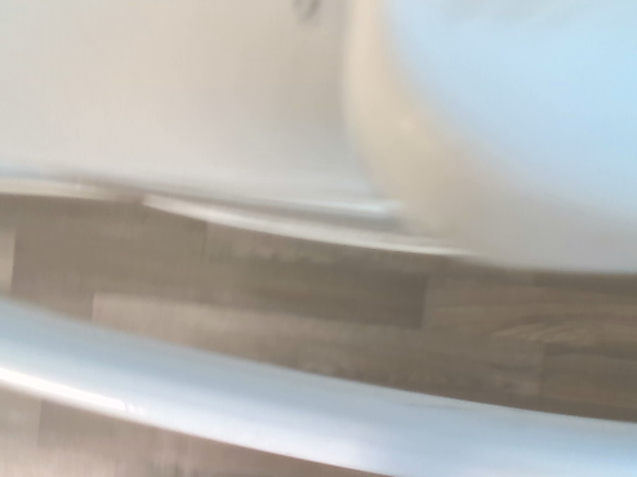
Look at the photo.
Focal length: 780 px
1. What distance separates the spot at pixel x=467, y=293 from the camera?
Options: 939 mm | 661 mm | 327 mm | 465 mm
939 mm
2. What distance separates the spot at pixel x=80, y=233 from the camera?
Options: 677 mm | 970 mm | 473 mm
970 mm
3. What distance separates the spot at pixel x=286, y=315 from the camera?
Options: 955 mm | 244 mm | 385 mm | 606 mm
955 mm
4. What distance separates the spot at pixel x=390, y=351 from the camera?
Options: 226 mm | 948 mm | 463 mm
948 mm
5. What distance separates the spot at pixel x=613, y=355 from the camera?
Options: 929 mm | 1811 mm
929 mm
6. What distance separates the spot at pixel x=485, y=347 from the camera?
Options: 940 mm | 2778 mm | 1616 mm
940 mm
